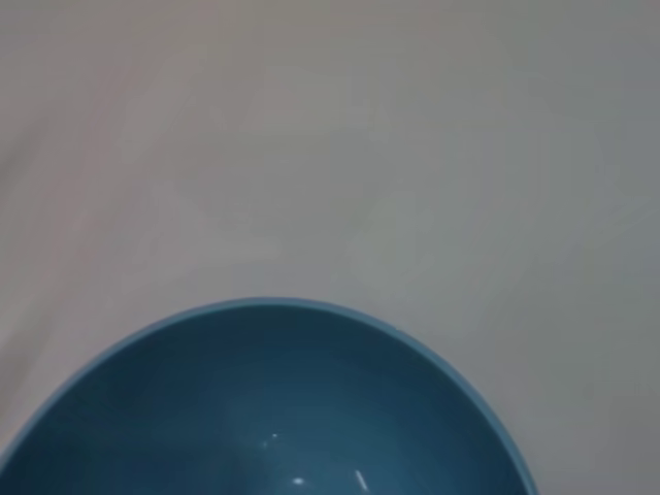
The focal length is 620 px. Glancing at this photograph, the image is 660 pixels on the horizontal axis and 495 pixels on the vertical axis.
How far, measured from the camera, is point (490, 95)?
333mm

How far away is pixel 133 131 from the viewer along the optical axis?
0.337m

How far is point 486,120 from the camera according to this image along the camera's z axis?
32.3 centimetres

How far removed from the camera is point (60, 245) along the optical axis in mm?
296

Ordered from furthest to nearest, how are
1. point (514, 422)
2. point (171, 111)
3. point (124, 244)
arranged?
point (171, 111) → point (124, 244) → point (514, 422)

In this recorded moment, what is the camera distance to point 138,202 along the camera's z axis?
0.308m

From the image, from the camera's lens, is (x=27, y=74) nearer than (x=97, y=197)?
No

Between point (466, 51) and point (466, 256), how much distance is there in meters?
0.139

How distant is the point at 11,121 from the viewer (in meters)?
0.348

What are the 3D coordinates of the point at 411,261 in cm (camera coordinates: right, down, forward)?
(3.3, 0.6, 27.8)

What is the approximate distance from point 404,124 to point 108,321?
0.174m

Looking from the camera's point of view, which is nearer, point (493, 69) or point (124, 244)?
point (124, 244)

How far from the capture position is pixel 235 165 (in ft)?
1.043

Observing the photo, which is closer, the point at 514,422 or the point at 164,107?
the point at 514,422

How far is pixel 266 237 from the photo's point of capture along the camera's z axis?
0.953 ft

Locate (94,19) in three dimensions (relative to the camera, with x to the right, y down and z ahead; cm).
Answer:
(-15.2, -14.4, 39.5)

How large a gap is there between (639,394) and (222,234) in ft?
0.614

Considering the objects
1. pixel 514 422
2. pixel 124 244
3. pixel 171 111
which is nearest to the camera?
pixel 514 422

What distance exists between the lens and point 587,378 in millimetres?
241

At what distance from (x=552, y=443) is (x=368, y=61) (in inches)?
8.91

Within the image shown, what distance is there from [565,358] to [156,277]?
17.7 cm

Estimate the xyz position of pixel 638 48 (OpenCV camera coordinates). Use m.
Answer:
(0.165, -0.110, 0.345)

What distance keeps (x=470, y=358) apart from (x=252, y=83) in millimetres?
199
